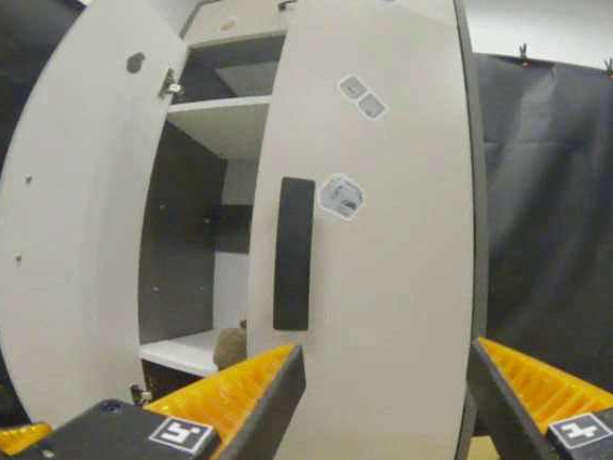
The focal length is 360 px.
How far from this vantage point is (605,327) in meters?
0.431

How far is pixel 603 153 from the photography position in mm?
440

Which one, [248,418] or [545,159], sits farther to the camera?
[545,159]

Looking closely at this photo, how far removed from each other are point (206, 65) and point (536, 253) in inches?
22.52

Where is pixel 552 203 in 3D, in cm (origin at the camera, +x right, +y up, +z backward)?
(40.6, 4.5, -47.0)

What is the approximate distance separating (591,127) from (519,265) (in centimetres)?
33.4

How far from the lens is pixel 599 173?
44.3 cm

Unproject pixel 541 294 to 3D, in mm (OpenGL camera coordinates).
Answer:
(383, -132, -472)

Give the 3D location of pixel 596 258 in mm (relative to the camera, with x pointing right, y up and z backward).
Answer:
(494, -69, -443)

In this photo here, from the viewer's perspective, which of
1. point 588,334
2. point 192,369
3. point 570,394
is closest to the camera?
point 570,394

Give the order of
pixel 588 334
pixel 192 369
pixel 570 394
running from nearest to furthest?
pixel 570 394 → pixel 192 369 → pixel 588 334

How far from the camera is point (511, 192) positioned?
1.608ft

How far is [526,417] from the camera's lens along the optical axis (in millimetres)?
67

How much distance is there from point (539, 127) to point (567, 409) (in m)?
0.597

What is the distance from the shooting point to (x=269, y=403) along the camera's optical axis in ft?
0.330

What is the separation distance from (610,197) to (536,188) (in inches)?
6.32

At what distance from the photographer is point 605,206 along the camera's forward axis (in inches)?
17.27

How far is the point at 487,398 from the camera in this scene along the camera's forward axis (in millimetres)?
98

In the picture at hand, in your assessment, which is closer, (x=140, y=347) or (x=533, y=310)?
(x=140, y=347)

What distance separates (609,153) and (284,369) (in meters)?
0.671

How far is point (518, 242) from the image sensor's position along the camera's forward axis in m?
0.486

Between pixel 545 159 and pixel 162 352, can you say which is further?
pixel 545 159

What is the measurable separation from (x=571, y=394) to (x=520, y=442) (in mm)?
26
